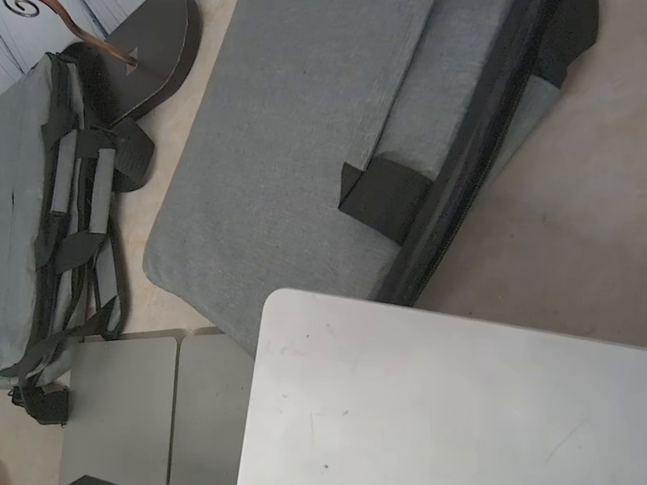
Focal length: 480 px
Which has the larger depth value, the surface at 348,221 or the surface at 143,295? surface at 143,295
Depth-wise, which is further back, the surface at 98,69 or the laptop bag @ 311,95? surface at 98,69
Tell me the distance from the viewpoint to the surface at 282,251. Report lengths in m. Roughly is fine. 0.34
Tell me the distance between the camera and the surface at 348,267. Report lengths in m. Roughly is fine. 0.30
Compare the surface at 178,106 with the surface at 573,174: which one is closer to the camera? surface at 573,174
What's the distance between the laptop bag @ 311,95 and the surface at 143,295, in m? Roughly is fine. 0.28
What's the length of the vector from the surface at 282,251 to the surface at 573,174, in m? Roughly is fine. 0.18
